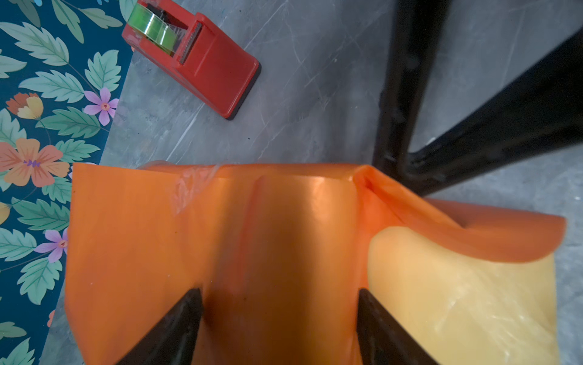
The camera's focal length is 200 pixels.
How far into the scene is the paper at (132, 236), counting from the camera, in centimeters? 12.6
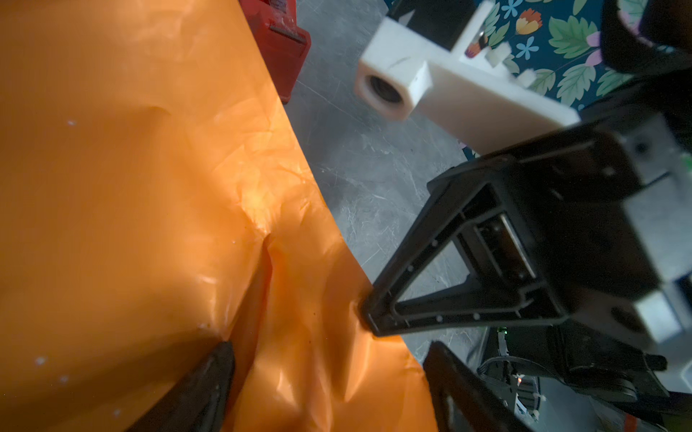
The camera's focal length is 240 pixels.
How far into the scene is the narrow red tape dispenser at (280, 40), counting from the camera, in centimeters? 18.9
